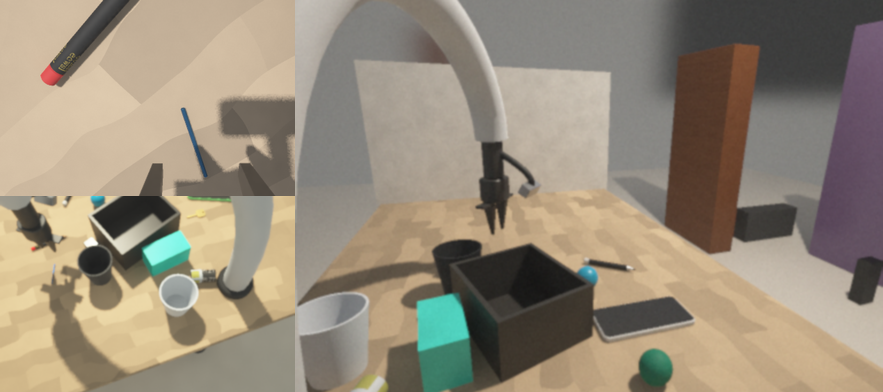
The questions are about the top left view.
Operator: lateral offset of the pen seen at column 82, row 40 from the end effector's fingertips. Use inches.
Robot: Left: 2.3 inches
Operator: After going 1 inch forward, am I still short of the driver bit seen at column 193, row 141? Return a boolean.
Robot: True
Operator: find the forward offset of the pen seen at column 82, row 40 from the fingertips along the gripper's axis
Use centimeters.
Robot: 6.1 centimeters
